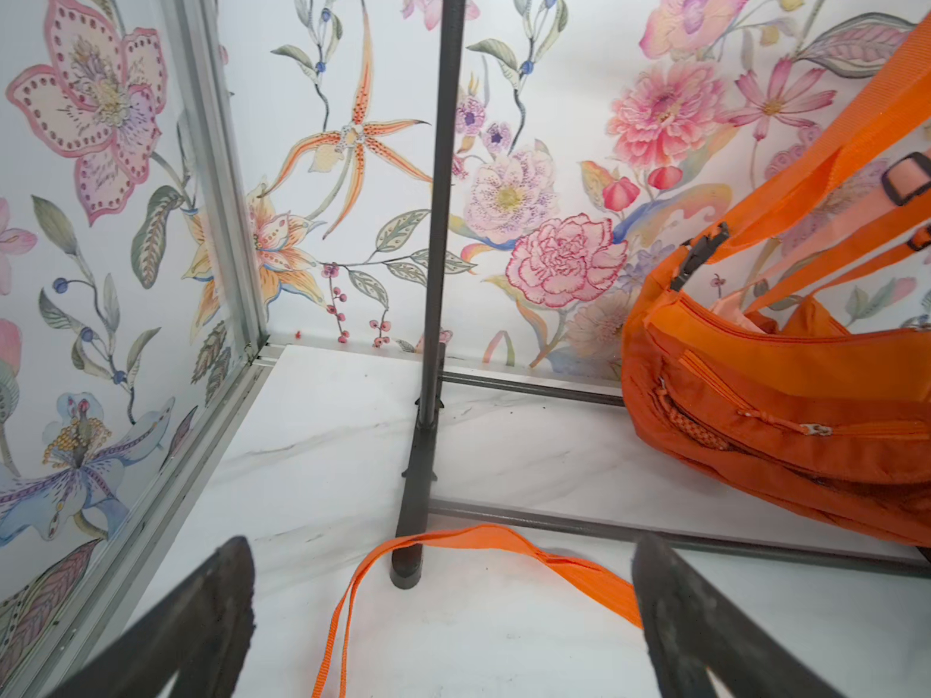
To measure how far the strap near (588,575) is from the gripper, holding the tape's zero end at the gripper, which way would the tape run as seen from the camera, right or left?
Right
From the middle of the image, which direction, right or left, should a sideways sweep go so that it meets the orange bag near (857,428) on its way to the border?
Right
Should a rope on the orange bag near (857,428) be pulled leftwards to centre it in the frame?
Yes
